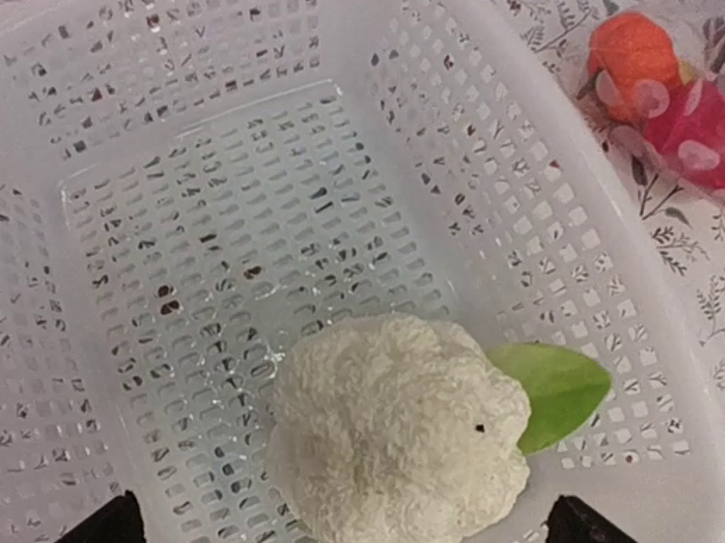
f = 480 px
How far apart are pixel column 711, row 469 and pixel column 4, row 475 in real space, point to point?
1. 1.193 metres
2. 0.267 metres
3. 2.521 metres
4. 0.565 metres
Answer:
2
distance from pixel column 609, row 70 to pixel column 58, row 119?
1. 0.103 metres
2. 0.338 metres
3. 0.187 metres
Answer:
2
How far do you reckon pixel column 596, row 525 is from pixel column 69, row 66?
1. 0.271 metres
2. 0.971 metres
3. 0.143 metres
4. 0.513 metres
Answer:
1
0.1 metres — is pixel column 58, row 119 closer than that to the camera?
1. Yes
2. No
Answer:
2
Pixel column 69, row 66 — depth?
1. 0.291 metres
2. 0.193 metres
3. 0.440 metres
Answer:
2
